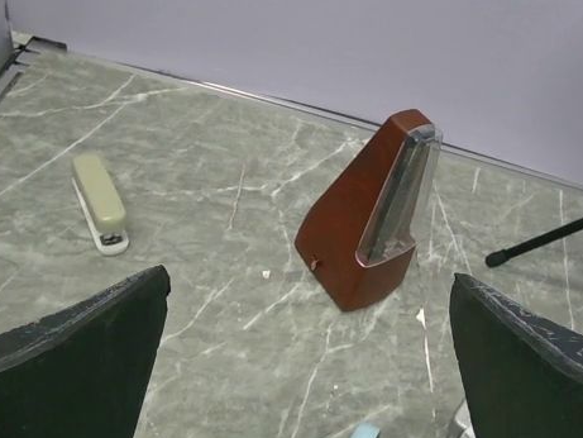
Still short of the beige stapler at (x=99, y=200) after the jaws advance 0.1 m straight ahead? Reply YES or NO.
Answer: YES
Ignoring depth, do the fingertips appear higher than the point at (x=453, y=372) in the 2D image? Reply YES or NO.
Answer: YES
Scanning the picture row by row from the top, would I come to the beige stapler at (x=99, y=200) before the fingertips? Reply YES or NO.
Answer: YES
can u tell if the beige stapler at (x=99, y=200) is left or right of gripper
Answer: left
